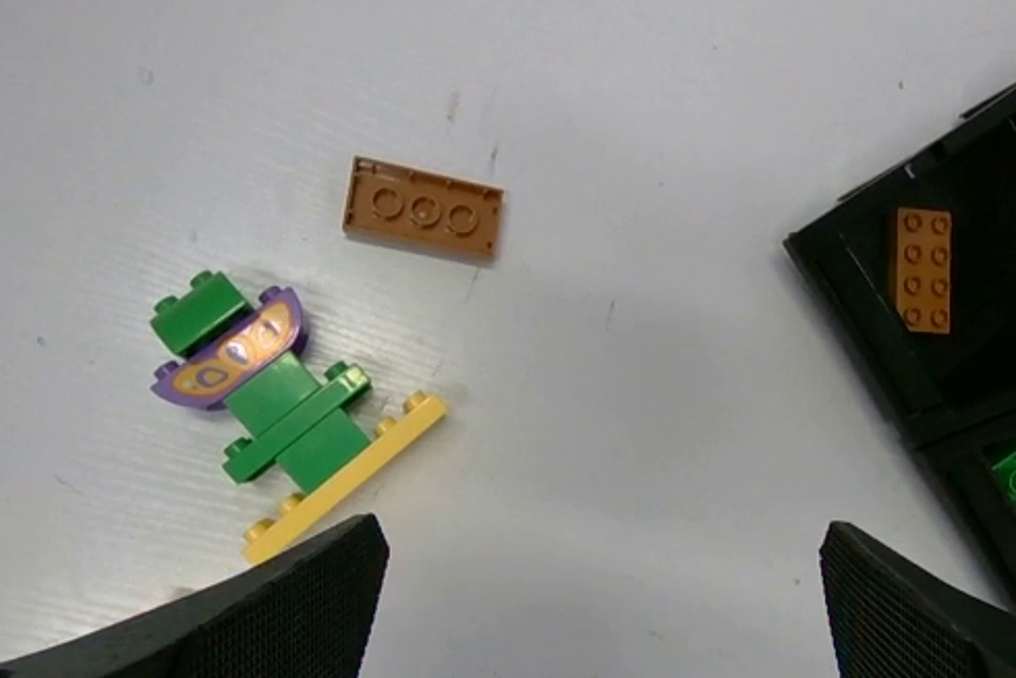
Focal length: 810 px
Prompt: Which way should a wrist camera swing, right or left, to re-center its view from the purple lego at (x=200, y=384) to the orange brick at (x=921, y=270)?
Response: Right

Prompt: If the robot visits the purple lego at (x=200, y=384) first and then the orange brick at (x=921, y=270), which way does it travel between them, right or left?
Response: Right

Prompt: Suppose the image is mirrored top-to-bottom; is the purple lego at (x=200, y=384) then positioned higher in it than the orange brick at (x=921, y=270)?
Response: Yes

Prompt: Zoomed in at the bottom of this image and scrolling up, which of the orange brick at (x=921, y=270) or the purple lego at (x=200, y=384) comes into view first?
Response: The purple lego

